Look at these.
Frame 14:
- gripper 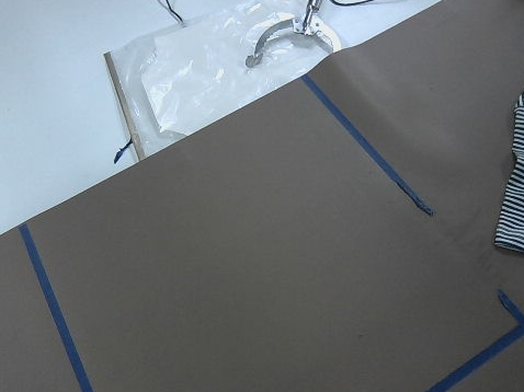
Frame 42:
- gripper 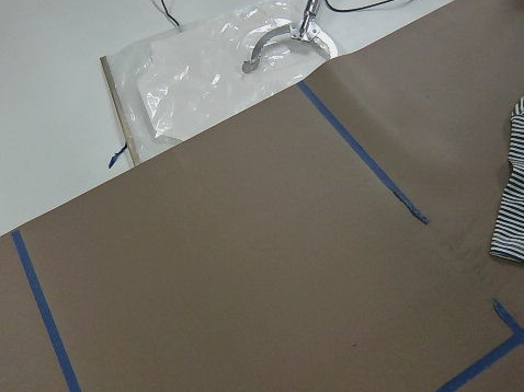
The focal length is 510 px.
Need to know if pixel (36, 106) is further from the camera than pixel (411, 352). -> yes
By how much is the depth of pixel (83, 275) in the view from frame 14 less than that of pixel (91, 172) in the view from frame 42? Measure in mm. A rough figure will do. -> 192 millimeters
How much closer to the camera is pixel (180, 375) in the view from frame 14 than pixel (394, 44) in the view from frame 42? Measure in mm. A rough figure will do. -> 195 millimeters
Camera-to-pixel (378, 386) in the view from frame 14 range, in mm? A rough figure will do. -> 487 millimeters
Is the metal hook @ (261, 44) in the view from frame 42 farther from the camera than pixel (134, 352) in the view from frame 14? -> yes
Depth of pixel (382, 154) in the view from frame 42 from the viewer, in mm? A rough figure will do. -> 615 millimeters
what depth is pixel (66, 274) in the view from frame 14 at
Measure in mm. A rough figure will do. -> 573 millimeters
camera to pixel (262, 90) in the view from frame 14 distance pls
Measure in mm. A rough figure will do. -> 812 millimeters
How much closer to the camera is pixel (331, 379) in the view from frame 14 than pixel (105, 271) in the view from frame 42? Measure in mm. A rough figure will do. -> 76 millimeters
